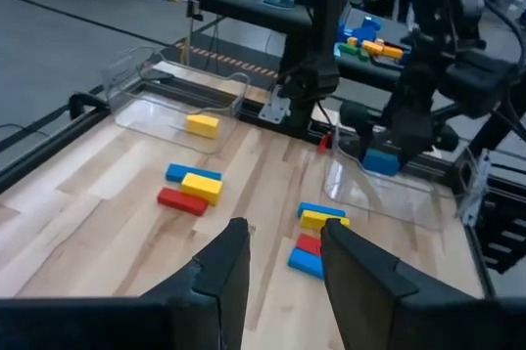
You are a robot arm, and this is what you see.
Input: Find: distance between gripper tips and the yellow block near (x=201, y=187). I need it in metres. Roughly is fine.
Output: 0.40 meters
Input: Which horizontal and vertical shift centers the end effector on the blue block near (x=304, y=261)? I need it in metres. Roughly is fine.
Output: 0.05 meters to the right / 0.21 meters down
Input: What is the lateral distance, with direction, from the gripper tips to the red block near (x=177, y=199)? I need it in metres. Roughly is fine.
Output: 0.13 meters to the left
